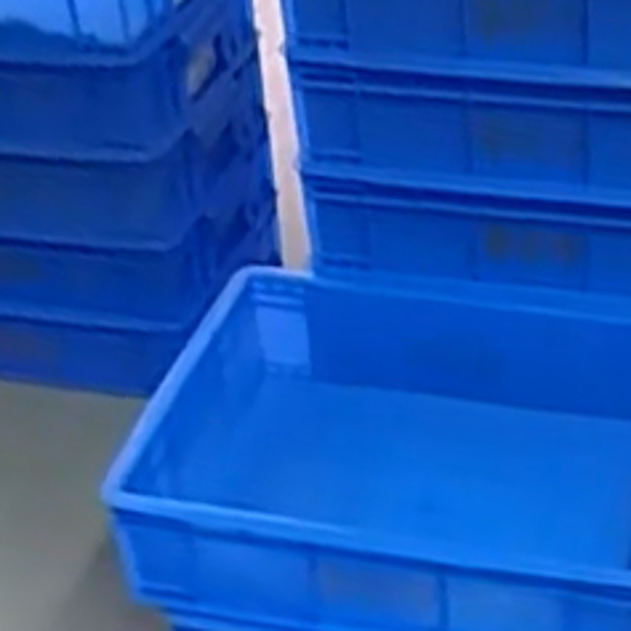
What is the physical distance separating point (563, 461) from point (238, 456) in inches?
11.10

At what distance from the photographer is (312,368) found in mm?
1320

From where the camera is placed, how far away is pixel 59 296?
164.8 centimetres

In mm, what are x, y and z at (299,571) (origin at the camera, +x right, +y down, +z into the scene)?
(-11, 180, 1074)

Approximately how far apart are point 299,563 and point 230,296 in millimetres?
293

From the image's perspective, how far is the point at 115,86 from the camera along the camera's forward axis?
4.798 ft

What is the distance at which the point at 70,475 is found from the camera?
179.9 cm

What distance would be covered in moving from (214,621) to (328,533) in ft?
0.45

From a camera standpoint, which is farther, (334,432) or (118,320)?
(118,320)

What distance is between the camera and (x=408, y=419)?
1312 mm

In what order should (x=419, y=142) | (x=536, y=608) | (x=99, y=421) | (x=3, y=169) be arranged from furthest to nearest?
1. (x=99, y=421)
2. (x=3, y=169)
3. (x=419, y=142)
4. (x=536, y=608)

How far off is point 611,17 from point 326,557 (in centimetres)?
44.0

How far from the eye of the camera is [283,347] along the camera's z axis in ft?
4.32

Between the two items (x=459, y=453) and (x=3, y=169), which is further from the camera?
(x=3, y=169)

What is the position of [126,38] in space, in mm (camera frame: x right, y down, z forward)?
(-175, -258, 1438)

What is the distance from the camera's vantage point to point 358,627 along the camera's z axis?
109.1 centimetres

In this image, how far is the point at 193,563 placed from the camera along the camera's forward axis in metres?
1.10

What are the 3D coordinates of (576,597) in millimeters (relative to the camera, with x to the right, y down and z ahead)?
(174, 188, 999)

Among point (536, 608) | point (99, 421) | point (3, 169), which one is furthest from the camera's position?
point (99, 421)

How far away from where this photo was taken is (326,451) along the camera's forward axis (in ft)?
4.34

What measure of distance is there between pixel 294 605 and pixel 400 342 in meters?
0.28

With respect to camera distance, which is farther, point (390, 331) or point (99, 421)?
point (99, 421)

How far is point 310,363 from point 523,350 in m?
0.19
